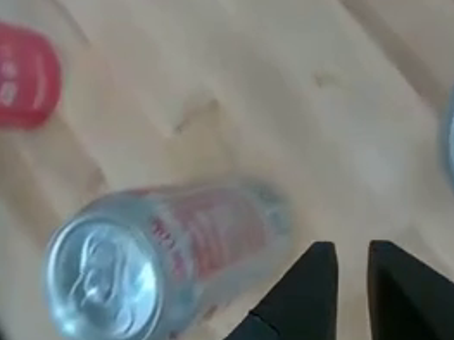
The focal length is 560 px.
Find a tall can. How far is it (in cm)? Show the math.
Pixel: (163, 249)
Edges: (162, 187), (177, 338)
Size in pixels = sqrt((177 - 162)^2 + (338 - 187)^2) = 152 px
Physical size: about 5.9 cm
Depth = focal length * physical size / size in pixels = 560 * 5.9 / 152 = 21.7 cm
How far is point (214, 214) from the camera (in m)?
0.24
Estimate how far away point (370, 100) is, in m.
0.29
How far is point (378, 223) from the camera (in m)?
0.29
